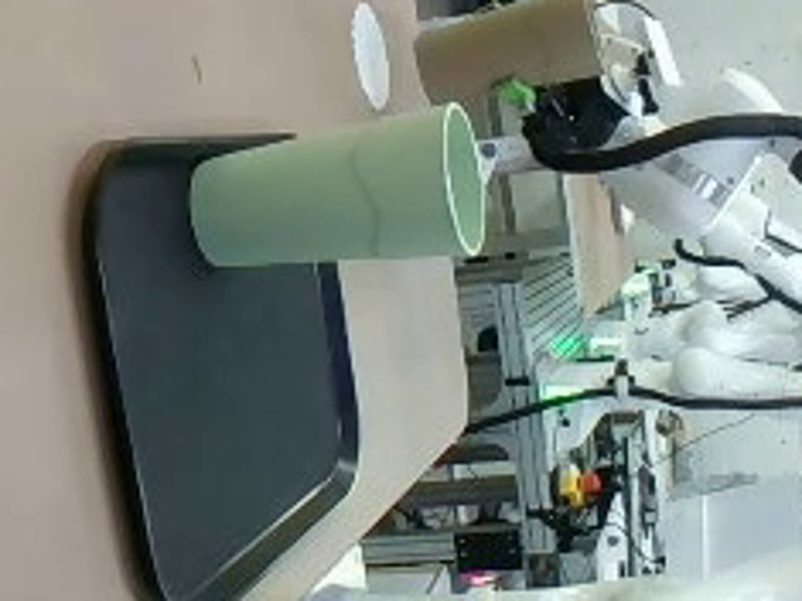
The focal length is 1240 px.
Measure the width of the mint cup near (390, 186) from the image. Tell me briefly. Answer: Around 0.072 m, I'd say.
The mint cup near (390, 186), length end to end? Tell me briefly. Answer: Maybe 0.170 m.
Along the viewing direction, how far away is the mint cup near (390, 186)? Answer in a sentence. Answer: The mint cup near (390, 186) sits about 0.653 m away.
